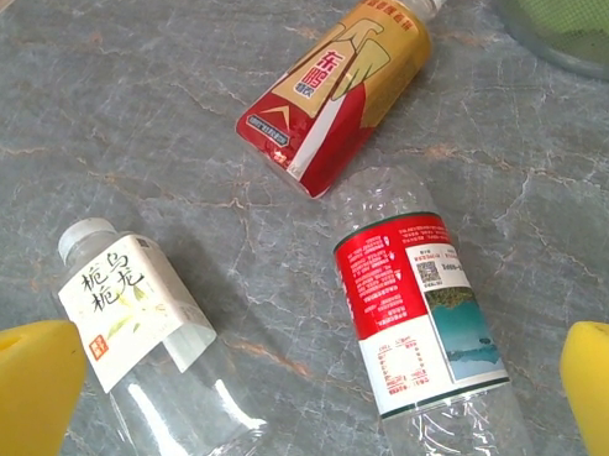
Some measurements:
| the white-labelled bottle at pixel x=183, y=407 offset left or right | Left: 0.088 meters. |
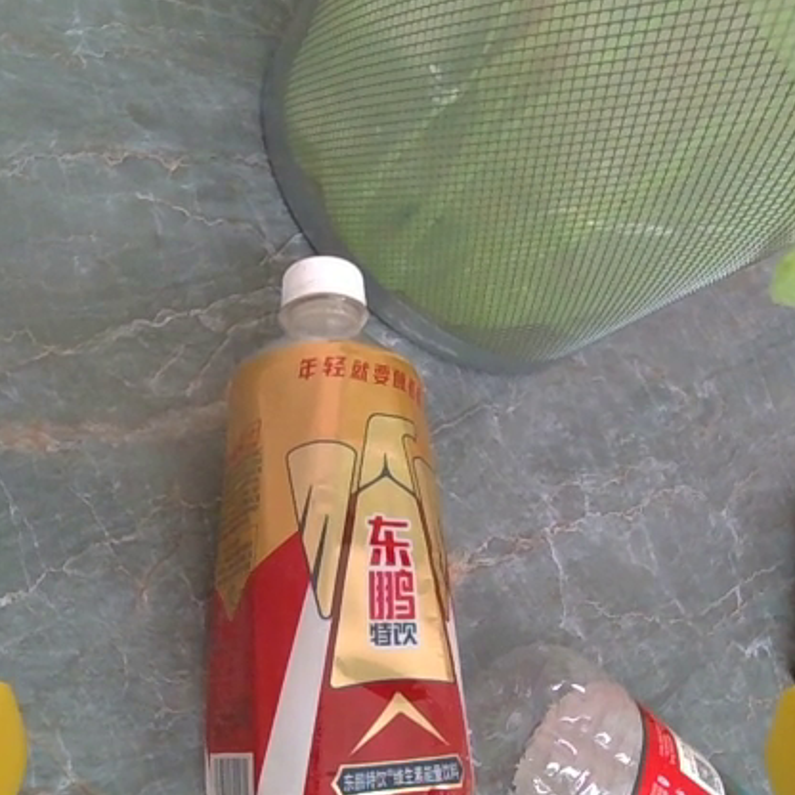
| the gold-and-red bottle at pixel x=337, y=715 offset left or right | Left: 0.014 meters. |
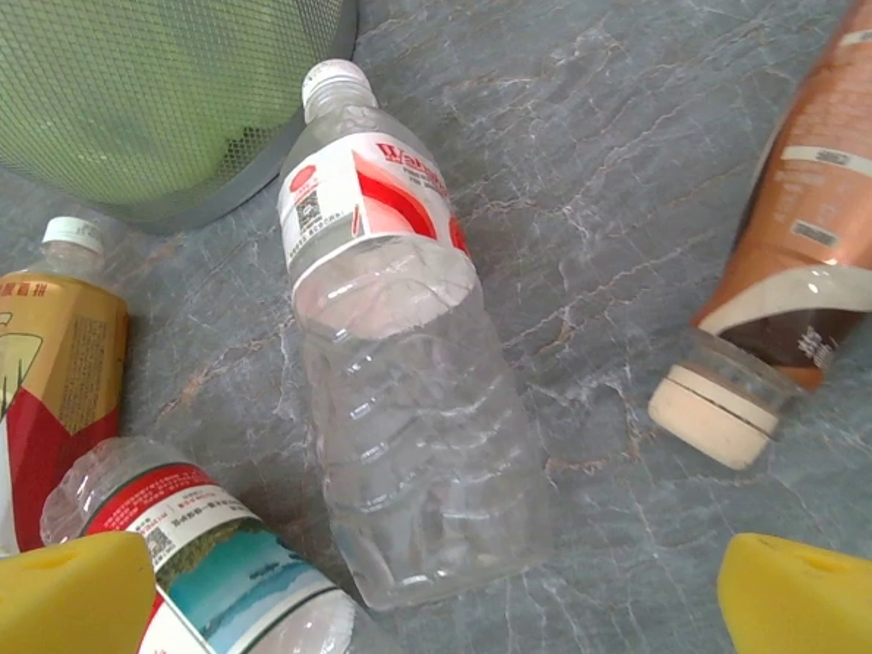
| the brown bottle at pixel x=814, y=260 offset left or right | Right: 0.097 meters. |
